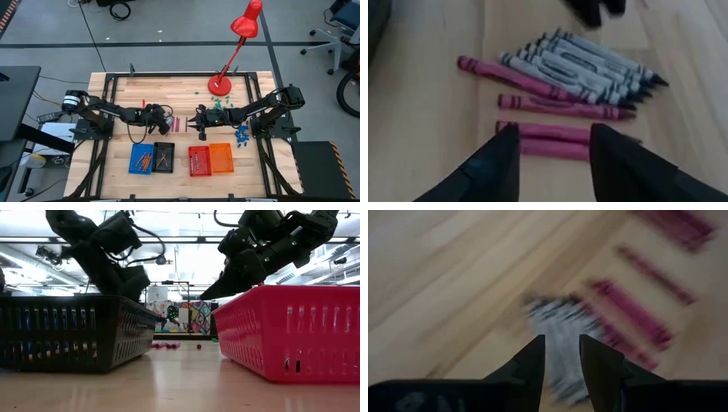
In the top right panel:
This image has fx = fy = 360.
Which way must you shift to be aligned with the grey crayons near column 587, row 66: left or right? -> right
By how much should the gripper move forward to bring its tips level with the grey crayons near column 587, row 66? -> approx. 15.0cm
